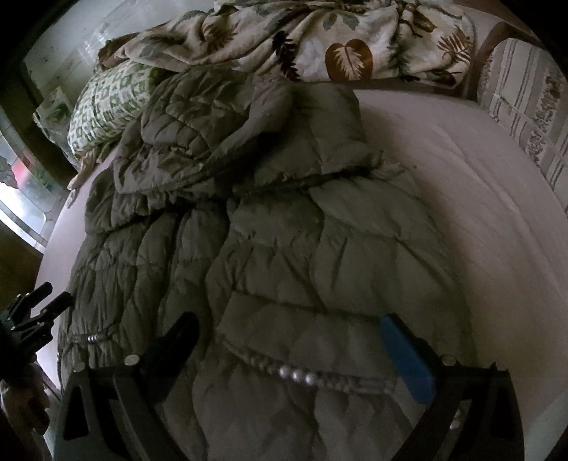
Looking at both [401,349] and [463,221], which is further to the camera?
[463,221]

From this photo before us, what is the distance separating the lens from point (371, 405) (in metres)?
0.12

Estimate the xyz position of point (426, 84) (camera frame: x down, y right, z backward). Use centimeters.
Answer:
(-40.3, 34.2, -34.7)

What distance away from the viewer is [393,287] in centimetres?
15.2

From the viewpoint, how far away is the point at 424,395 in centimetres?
5.7

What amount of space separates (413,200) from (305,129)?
0.447ft

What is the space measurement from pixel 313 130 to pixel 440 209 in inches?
7.02

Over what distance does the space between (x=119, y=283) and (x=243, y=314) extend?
18.0cm

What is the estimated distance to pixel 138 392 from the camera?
4.8cm

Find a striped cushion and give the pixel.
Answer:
(525, 103)

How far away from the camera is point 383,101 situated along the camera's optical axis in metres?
0.36

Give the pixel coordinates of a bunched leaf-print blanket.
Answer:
(337, 39)

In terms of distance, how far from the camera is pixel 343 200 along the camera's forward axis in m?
0.21

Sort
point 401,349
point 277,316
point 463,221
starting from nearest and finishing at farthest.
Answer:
point 401,349, point 277,316, point 463,221

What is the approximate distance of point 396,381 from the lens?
0.398 feet

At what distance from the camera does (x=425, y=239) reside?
16.0cm

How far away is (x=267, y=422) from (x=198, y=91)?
1.230 ft

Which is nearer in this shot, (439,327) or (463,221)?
(439,327)

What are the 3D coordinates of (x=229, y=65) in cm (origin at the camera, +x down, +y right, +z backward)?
(-42.8, -13.7, -37.1)
